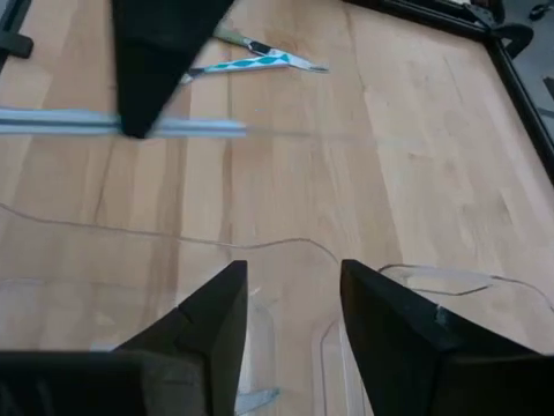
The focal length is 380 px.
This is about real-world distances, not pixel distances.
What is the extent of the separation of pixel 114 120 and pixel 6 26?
36.0 centimetres

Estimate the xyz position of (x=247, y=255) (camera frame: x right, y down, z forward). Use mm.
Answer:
(-28, 44, 346)

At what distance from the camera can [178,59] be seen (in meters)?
0.140

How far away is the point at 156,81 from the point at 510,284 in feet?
1.502

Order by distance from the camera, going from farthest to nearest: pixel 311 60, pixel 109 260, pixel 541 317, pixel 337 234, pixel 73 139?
pixel 311 60, pixel 541 317, pixel 337 234, pixel 73 139, pixel 109 260

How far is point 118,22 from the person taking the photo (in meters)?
0.129

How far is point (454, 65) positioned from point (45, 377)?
73.2 centimetres

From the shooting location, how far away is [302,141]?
1.446 feet

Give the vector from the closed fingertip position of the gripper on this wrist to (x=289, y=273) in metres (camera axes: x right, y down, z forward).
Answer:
(0.006, 0.042, 0.242)

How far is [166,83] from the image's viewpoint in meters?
0.143

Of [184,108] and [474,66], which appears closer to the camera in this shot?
[184,108]

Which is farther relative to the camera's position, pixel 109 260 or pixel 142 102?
pixel 109 260

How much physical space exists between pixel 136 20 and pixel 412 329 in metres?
0.131

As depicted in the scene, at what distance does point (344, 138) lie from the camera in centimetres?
46.7

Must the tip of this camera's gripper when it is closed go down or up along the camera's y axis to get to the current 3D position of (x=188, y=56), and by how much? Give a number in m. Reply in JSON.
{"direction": "up", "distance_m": 0.076}

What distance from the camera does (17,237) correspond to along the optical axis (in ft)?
0.935

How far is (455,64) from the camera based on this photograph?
2.111 ft

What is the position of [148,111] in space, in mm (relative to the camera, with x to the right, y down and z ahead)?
(-51, -38, 145)

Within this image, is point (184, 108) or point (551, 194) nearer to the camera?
point (184, 108)

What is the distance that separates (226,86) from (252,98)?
1.32 inches

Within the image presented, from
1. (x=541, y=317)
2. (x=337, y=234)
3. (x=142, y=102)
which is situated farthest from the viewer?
(x=541, y=317)

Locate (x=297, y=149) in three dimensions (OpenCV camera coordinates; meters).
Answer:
(0.022, -0.067, 0.431)

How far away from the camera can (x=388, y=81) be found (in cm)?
55.5

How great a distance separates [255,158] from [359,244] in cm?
14.2

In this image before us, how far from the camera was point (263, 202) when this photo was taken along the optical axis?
380 mm

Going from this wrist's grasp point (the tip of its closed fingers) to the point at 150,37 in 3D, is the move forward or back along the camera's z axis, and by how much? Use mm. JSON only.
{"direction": "forward", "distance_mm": 24}

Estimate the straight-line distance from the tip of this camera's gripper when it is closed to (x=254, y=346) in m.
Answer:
0.220
